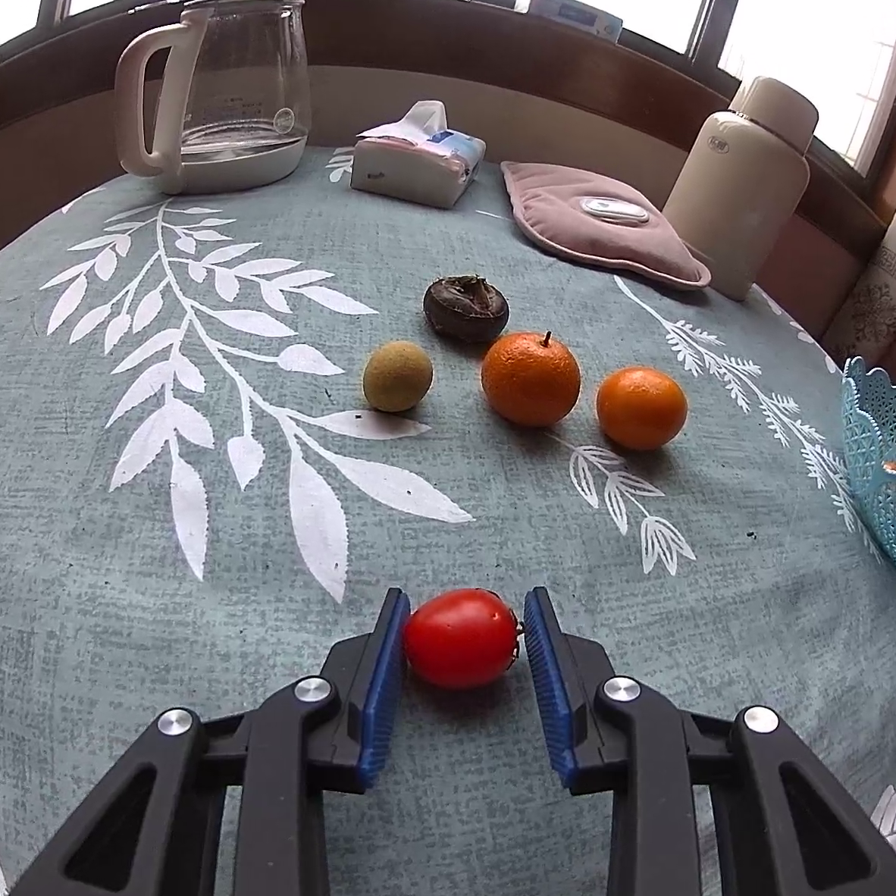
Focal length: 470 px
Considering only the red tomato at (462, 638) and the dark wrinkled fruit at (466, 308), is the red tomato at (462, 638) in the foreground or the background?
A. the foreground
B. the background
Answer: A
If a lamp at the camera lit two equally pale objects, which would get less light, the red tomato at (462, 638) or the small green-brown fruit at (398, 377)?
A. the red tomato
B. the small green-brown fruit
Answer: B
